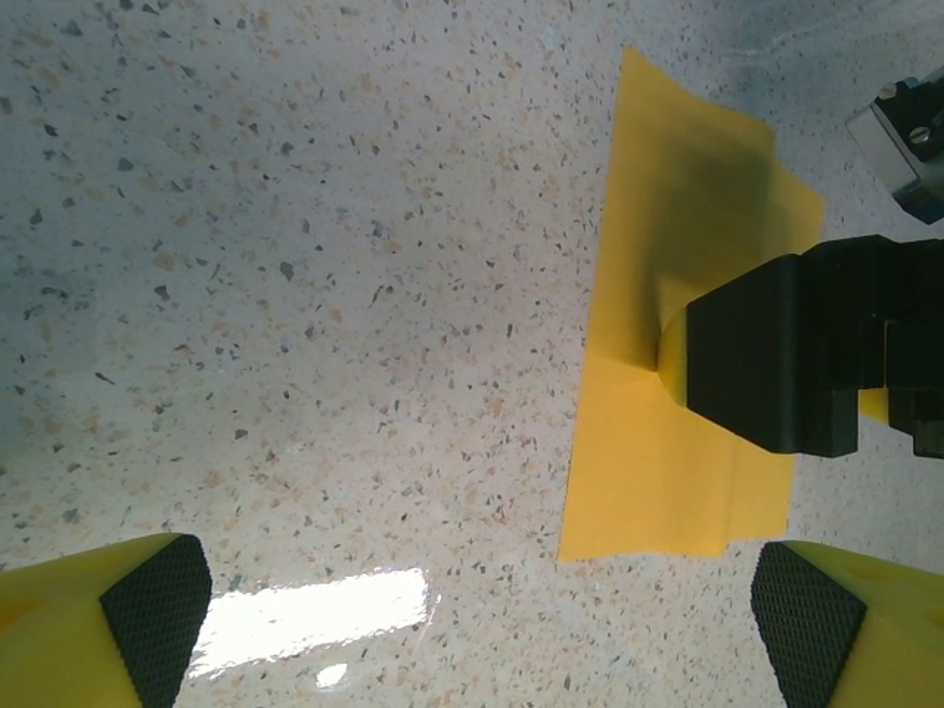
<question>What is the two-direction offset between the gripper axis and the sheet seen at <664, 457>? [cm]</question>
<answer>Move 7.7 cm to the right and 7.5 cm down.</answer>
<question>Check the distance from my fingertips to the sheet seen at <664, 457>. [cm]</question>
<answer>About 16.7 cm straight-line.</answer>
